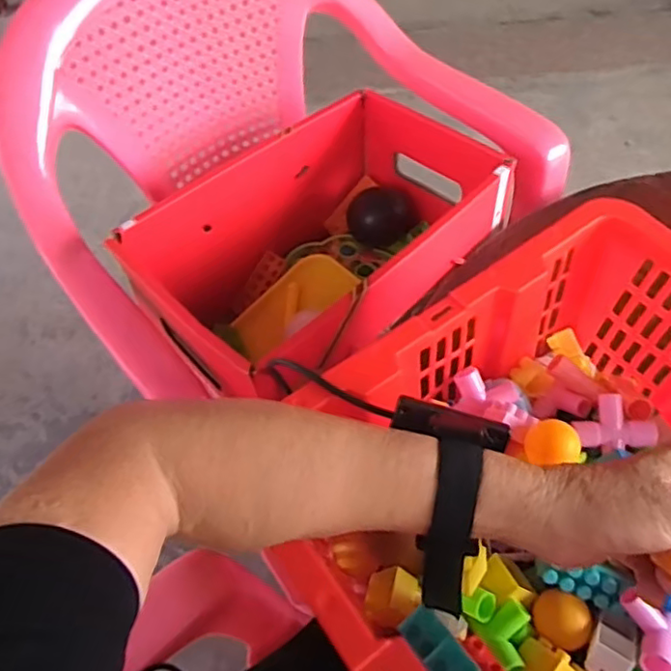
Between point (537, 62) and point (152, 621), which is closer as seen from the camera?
point (152, 621)

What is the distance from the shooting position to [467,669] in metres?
0.352

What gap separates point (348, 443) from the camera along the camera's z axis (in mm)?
315

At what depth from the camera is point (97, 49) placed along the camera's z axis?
64.7 cm

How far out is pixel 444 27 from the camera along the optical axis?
170.5 centimetres

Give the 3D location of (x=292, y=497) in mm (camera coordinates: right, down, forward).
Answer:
(-21, 80, 305)

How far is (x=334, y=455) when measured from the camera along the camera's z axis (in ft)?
1.023

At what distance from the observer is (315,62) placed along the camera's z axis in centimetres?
162.1

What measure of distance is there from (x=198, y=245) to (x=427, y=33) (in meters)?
1.313

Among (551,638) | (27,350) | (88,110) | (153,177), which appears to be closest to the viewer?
(551,638)

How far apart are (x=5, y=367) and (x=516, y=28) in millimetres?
1545

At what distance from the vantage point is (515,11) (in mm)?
1739

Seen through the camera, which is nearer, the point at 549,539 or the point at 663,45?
the point at 549,539

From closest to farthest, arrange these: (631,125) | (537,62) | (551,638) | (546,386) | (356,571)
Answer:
1. (551,638)
2. (356,571)
3. (546,386)
4. (631,125)
5. (537,62)

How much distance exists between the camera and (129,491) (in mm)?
286

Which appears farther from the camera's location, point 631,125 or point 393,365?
point 631,125

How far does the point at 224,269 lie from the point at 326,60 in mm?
1108

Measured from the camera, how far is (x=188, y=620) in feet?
1.427

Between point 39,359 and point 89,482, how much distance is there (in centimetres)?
100.7

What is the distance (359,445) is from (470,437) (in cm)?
6.7

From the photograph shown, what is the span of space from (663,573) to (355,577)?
0.654 ft

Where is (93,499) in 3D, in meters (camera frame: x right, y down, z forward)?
(-0.107, 0.073, 0.275)

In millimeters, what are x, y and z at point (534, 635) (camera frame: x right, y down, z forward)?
(129, 194, 400)
